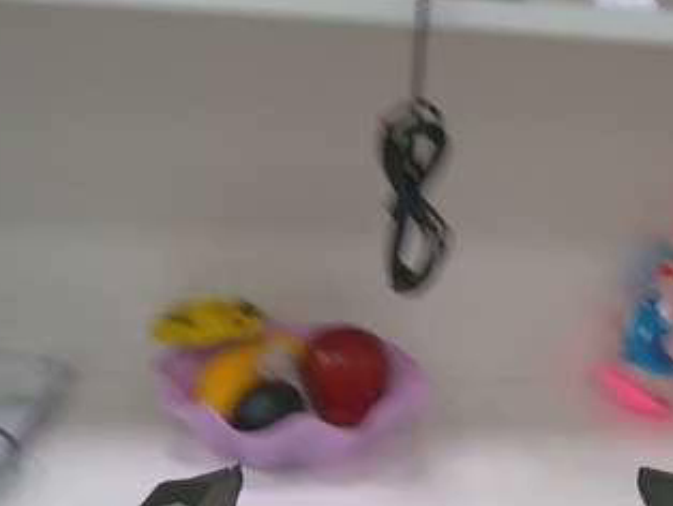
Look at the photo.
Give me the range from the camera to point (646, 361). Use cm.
Depth: 72.1 centimeters.

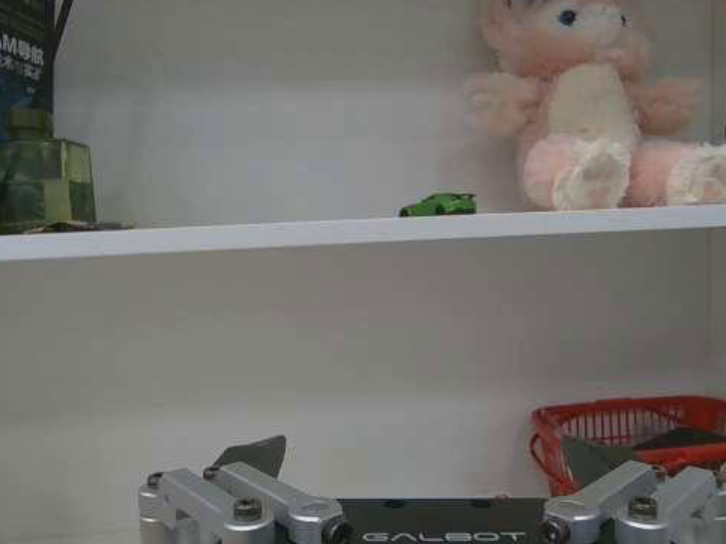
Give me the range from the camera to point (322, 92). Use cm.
Depth: 69.7 centimeters.

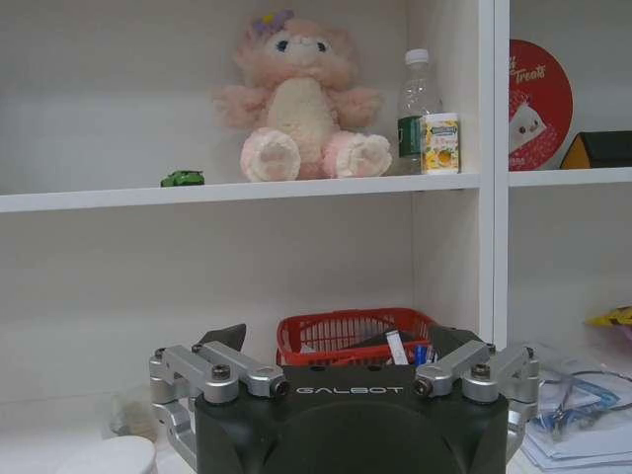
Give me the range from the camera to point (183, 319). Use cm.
Depth: 69.2 centimeters.

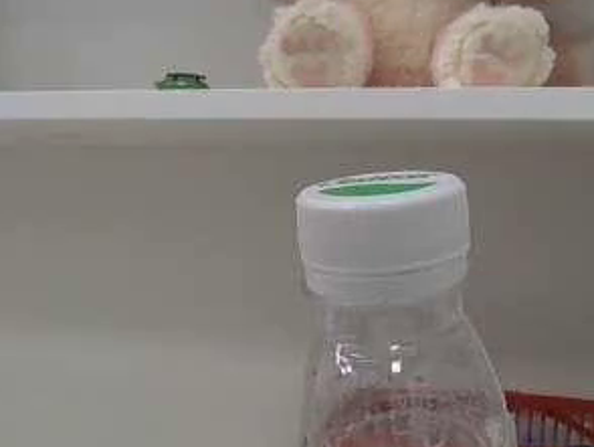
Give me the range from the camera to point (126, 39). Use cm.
Depth: 79.8 centimeters.

